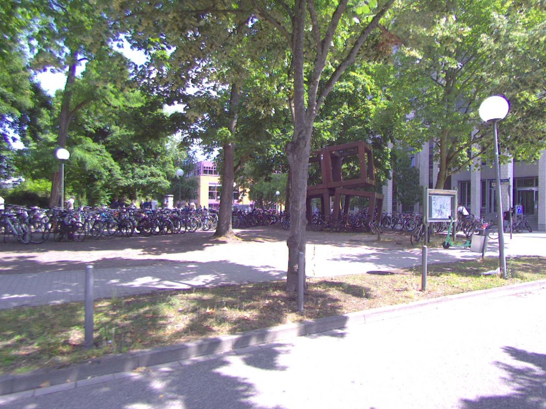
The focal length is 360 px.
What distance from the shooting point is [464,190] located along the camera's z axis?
38946 millimetres

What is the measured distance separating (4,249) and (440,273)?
418 inches

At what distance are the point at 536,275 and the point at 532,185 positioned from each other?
104ft

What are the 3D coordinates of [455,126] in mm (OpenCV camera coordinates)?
(7287, -2998, 14145)

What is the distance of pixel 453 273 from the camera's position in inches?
300

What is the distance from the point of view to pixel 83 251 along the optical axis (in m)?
9.21

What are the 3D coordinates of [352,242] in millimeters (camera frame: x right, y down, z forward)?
(2931, 1358, 13114)

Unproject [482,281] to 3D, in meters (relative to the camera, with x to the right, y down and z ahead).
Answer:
(4.03, 1.43, 6.77)

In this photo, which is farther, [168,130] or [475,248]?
[168,130]

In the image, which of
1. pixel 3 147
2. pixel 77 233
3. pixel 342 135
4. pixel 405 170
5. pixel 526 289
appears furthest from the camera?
pixel 405 170

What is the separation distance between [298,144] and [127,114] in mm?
7682

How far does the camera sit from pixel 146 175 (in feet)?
113

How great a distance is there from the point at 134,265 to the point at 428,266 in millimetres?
6749

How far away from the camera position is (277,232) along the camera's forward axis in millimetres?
16571

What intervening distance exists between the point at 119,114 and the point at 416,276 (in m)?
9.42

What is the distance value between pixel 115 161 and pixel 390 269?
3192 cm

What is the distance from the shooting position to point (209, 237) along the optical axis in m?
12.7

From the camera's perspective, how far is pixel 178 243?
36.5 feet

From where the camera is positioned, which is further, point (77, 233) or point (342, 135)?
point (342, 135)

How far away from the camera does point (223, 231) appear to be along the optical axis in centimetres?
1306

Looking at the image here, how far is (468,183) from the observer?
3241 cm

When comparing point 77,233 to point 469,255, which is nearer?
point 469,255

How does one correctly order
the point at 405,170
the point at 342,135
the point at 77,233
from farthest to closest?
the point at 405,170 > the point at 342,135 > the point at 77,233
